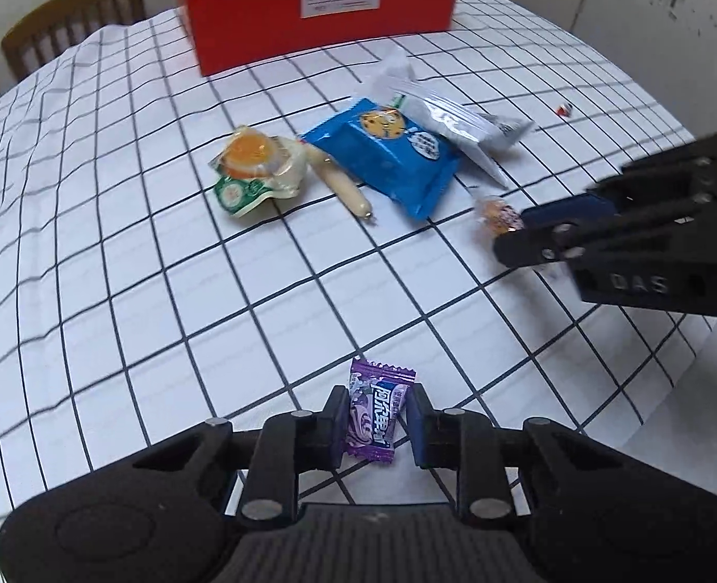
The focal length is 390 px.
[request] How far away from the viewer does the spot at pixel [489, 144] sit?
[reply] 22.3 cm
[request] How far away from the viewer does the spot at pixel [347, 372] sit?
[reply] 18.1 cm
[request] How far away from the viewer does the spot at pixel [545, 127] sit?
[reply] 28.6 cm
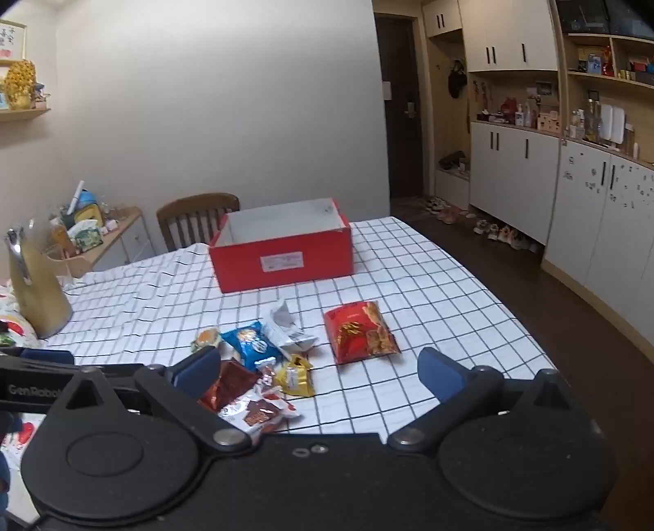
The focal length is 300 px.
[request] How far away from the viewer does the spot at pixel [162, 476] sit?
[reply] 3.9 cm
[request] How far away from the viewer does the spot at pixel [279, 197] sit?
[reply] 145.7 cm
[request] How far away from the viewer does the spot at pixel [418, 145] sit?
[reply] 301.8 cm
